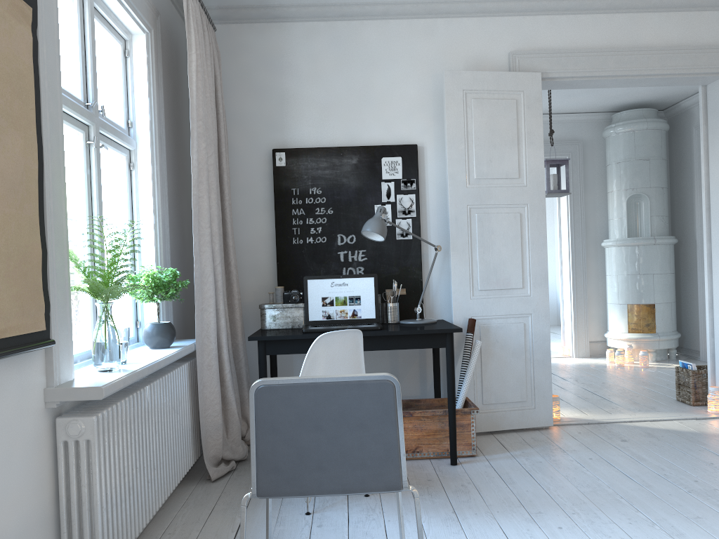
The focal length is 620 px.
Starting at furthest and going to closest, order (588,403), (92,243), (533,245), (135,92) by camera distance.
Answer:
(588,403) → (533,245) → (135,92) → (92,243)

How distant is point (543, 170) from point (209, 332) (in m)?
2.37

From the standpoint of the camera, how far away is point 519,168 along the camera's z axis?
4.06 meters

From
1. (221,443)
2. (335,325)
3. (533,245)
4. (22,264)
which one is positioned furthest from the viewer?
(533,245)

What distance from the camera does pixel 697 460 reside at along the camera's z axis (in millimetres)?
3352

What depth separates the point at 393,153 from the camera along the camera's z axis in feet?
13.4

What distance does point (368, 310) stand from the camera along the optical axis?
12.3ft

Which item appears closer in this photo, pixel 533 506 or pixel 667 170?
pixel 533 506

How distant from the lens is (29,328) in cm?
182

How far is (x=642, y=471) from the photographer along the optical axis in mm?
3218

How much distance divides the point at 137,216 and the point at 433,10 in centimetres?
234

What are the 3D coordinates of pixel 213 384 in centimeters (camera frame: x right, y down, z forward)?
(-78, 56, 333)

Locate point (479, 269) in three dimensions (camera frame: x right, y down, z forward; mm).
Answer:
(771, -76, 4008)

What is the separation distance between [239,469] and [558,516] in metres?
1.74

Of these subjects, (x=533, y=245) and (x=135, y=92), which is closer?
(x=135, y=92)

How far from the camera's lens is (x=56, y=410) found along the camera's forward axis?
6.74 ft

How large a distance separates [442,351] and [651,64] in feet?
7.75

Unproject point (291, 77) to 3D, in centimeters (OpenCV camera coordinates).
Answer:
(-45, -134, 411)

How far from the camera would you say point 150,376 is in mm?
2791

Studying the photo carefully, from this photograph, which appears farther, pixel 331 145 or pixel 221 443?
pixel 331 145

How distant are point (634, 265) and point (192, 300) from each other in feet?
15.9

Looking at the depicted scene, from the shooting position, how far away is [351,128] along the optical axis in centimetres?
412

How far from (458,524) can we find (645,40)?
3404 mm
